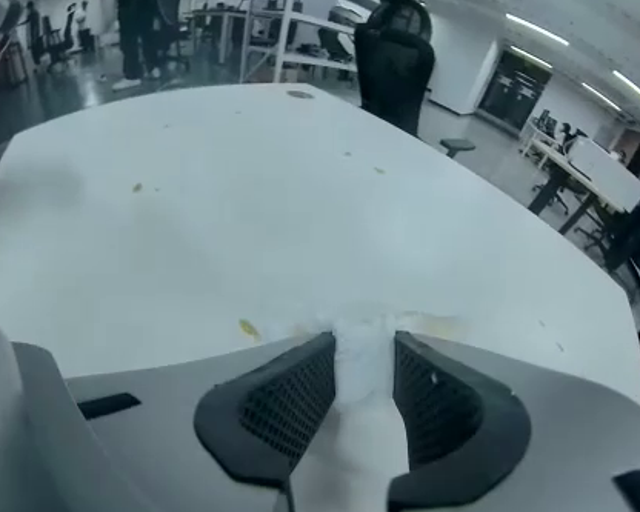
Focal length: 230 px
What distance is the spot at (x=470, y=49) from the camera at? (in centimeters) 357.5 centimeters.
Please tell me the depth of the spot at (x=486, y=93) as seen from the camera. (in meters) 4.381 meters.
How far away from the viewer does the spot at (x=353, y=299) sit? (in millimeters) 143 millimeters.
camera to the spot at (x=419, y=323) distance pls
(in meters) 0.128 meters.
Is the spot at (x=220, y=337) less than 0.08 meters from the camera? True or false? False.
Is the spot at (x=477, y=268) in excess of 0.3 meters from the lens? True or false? False.
